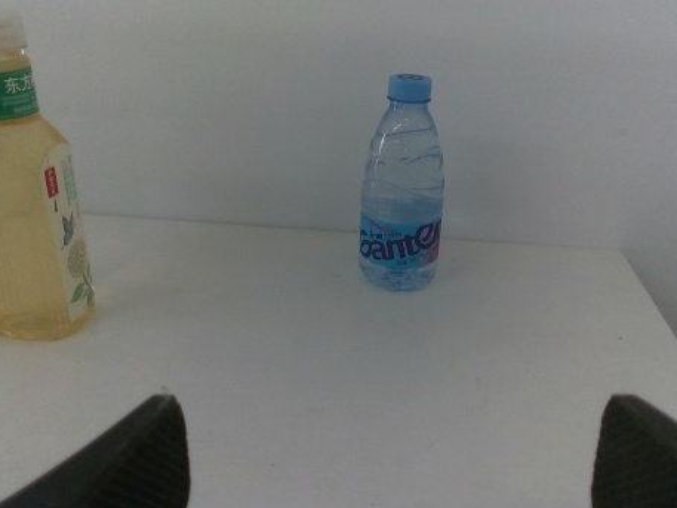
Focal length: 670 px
(1) Which way, and how far, should the hand shift sideways to be centered on the yellow bottle?
Solution: Approximately 207 millimetres left.
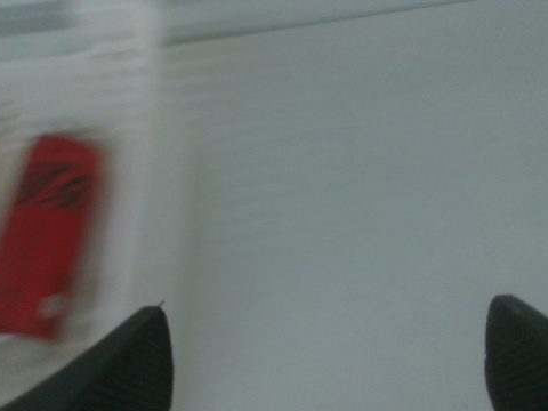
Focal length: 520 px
(2) Which way, and how far, should the hand shift sideways to be centered on the red can @ (42, 241)?
Solution: Approximately 185 millimetres left.
